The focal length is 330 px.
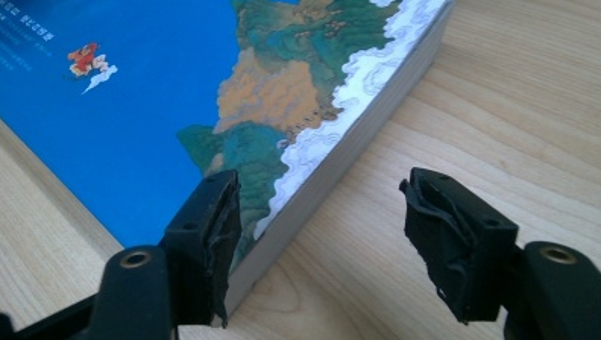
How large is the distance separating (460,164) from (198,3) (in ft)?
0.502

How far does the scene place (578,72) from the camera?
0.168m

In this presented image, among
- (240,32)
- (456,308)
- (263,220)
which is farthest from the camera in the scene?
(240,32)

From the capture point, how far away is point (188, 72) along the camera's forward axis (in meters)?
0.149

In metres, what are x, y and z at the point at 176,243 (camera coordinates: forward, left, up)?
(0.064, 0.024, -0.014)

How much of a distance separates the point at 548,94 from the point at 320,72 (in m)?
0.117

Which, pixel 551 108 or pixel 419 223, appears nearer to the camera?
pixel 419 223

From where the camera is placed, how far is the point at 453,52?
182 mm

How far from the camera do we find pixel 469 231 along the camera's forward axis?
0.070m

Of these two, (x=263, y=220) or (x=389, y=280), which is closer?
(x=263, y=220)

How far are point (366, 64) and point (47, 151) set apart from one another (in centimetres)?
14.2

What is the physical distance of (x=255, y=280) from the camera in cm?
13.1

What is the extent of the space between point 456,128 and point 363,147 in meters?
0.047

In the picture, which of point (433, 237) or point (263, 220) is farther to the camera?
point (263, 220)

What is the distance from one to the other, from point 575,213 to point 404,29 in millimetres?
103

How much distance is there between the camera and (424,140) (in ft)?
0.520

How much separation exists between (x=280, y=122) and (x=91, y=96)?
0.093 m

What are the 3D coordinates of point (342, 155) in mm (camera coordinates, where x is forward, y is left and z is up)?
(135, -17, 6)

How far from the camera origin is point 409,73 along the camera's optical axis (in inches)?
5.93

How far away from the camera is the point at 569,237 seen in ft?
0.432

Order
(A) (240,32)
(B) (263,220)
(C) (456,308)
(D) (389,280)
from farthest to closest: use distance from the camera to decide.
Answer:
(A) (240,32)
(D) (389,280)
(B) (263,220)
(C) (456,308)

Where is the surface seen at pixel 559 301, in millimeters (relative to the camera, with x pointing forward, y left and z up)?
(52, -40, -20)

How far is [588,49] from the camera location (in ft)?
0.570
